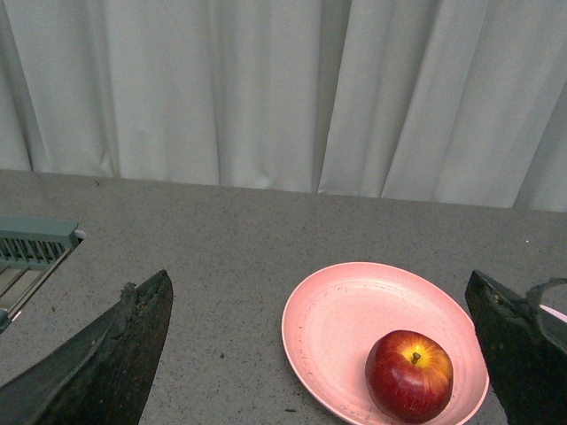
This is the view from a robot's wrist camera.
excess range of point column 236, row 142 relative to point column 34, row 237 (centimetres) = 12
excess range of point column 378, row 231 relative to point column 307, row 359 (centimetres) = 23
excess range of point column 109, row 76 relative to point column 362, row 314 (centimetres) = 17
viewer distance to point column 149, row 351 (centimetres) = 9
3D dist point column 34, row 237 to point column 149, row 351 (centimetres) = 59
